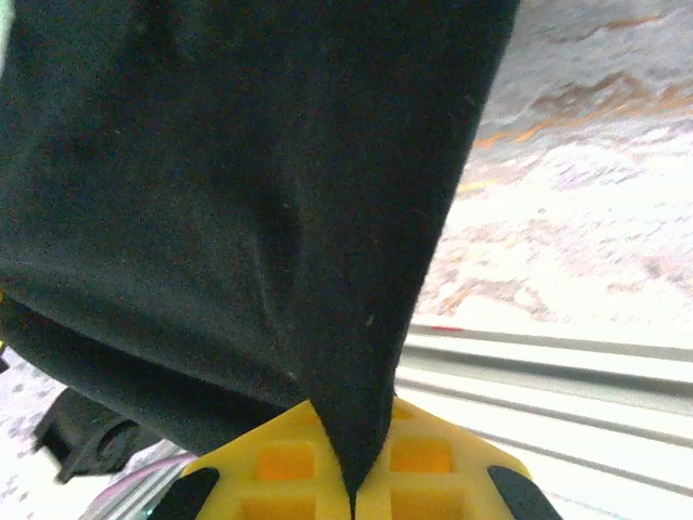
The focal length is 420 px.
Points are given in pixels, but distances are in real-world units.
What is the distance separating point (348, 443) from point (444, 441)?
0.016 m

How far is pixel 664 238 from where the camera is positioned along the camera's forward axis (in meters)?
0.132

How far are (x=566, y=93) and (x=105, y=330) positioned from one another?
0.195m

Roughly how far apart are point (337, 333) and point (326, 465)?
1.37 inches

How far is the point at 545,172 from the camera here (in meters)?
0.143

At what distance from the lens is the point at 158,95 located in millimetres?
173

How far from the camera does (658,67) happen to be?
0.112 meters

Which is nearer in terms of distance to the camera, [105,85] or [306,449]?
[306,449]

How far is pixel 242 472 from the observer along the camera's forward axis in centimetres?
6.3

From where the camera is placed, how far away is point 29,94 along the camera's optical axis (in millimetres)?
206

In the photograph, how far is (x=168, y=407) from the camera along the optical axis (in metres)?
0.164

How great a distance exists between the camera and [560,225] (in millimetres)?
150

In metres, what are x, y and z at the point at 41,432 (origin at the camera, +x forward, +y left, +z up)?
(0.388, 0.284, -0.160)

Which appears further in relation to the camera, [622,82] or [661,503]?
[661,503]

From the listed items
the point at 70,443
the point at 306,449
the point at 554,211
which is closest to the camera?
the point at 306,449

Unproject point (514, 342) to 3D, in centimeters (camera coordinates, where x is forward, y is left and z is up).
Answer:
(18.9, -7.5, -3.7)

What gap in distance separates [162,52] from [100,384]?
0.461 ft
